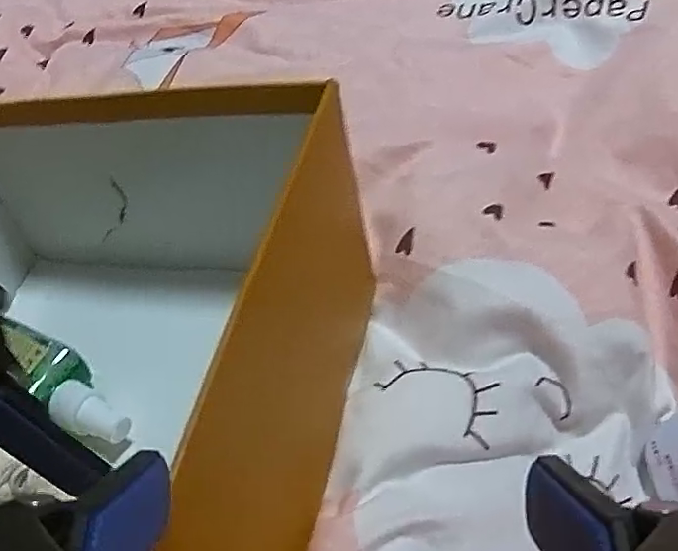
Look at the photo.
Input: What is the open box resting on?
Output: The open box is resting on a printed fabric.
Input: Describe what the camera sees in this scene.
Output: An open box with a pale interior sits on a printed fabric decorated with clouds, small dark hearts and a paper crane. Inside the box are a green bottle with a white top and some other items that are only partly in view. Two dark blue gripper fingers show at the bottom edge of the photo.
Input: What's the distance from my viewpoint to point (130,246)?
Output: 15.1 inches.
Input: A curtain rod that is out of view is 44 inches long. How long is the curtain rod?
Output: The curtain rod is 44 inches long.
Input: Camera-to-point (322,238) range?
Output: 10.7 inches.
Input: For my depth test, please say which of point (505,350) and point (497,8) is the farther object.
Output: Point (497,8).
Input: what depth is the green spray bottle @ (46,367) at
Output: 12.7 inches.
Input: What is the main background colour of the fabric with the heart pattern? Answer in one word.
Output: Pink
